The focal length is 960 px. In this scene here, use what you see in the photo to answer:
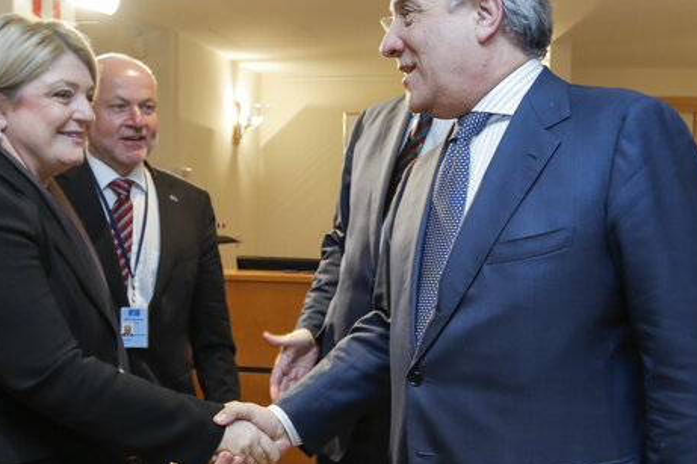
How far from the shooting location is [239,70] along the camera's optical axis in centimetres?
818

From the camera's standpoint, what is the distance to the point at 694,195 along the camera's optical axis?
1.25m

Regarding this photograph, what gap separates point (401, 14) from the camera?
1.53 meters

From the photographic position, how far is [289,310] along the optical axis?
406 centimetres

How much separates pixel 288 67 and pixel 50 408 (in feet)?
23.6

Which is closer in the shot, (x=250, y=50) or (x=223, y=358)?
(x=223, y=358)

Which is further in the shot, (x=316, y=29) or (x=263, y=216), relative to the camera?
(x=263, y=216)

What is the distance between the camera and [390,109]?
6.78 ft

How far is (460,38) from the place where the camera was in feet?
4.79

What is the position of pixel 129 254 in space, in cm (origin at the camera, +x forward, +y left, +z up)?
(243, 56, -6)

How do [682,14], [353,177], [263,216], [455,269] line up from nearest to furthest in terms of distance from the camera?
[455,269] < [353,177] < [682,14] < [263,216]

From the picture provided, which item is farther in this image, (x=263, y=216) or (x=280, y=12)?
(x=263, y=216)

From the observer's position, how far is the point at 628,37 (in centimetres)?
653

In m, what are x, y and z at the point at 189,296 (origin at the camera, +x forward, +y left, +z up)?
(2.52, 0.42, -0.17)

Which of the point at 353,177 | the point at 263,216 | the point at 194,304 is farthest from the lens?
the point at 263,216

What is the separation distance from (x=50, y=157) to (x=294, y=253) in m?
7.36

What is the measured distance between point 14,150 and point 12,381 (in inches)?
16.0

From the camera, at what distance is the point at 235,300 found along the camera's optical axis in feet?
13.4

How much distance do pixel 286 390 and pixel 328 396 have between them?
265mm

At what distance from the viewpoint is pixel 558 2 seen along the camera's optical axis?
5.49 metres

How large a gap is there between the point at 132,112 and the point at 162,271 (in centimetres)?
41

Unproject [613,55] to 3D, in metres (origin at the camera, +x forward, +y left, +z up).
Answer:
(7.32, -1.97, 1.31)

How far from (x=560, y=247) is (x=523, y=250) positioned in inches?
1.8
